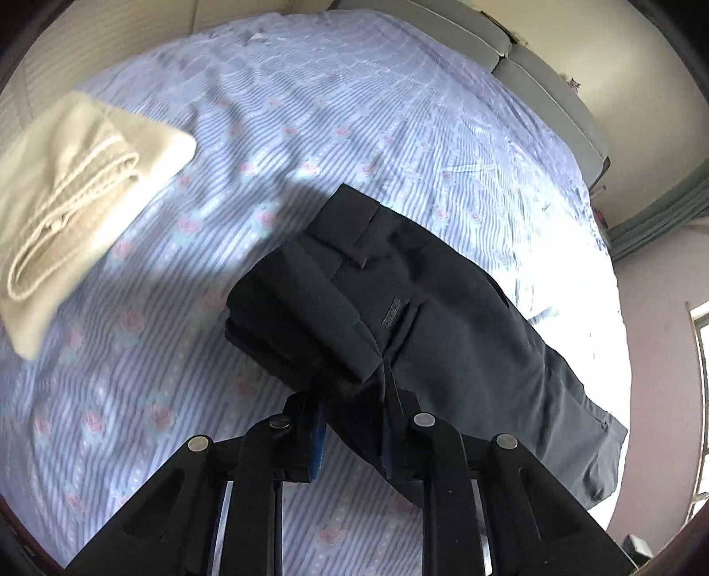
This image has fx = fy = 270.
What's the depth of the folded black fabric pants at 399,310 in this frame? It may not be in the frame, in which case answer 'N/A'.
I'd estimate 18.8 centimeters.

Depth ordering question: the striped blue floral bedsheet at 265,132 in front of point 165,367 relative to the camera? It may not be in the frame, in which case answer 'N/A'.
No.

